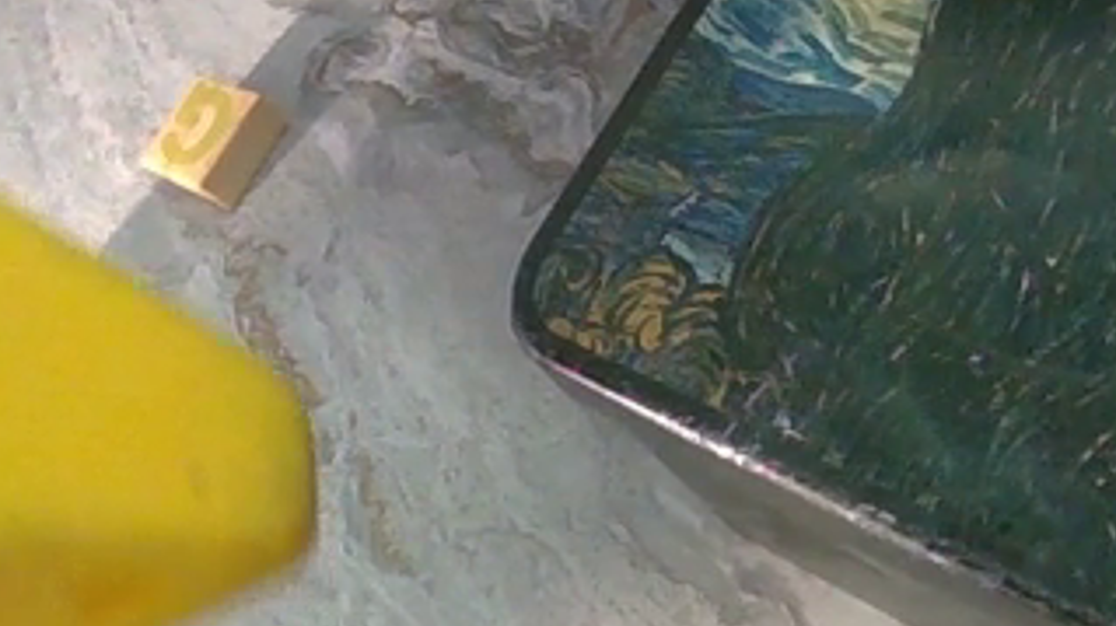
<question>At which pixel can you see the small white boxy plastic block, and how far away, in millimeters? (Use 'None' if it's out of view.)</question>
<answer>None</answer>
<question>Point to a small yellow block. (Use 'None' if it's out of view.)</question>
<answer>(211, 141)</answer>
